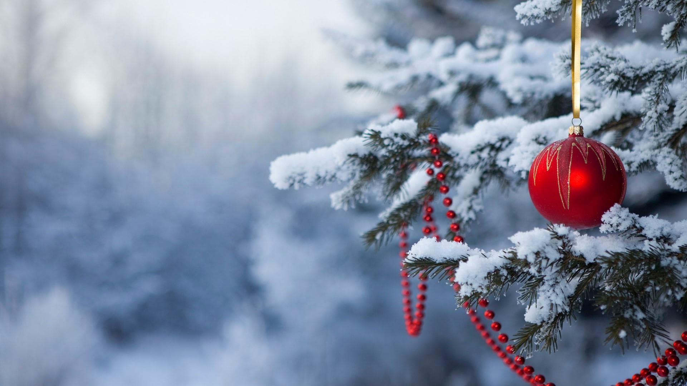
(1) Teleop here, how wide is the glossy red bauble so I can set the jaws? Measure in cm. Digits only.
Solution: 7.5
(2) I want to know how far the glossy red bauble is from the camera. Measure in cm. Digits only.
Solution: 42.1
